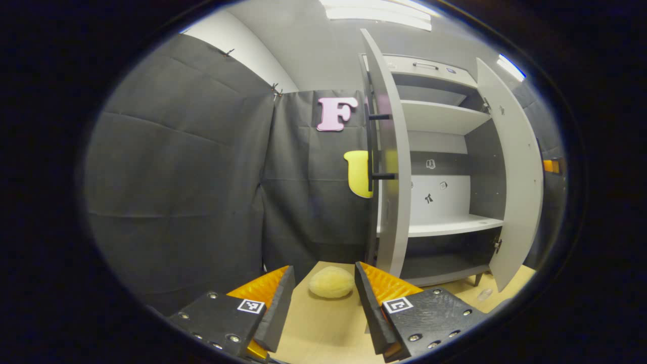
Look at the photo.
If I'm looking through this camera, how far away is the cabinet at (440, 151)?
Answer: 0.612 m
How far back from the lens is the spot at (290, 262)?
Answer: 0.918 m
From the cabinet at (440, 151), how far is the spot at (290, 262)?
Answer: 1.115 m
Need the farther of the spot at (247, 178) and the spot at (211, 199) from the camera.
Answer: the spot at (247, 178)
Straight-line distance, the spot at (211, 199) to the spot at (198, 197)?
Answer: 0.072 m
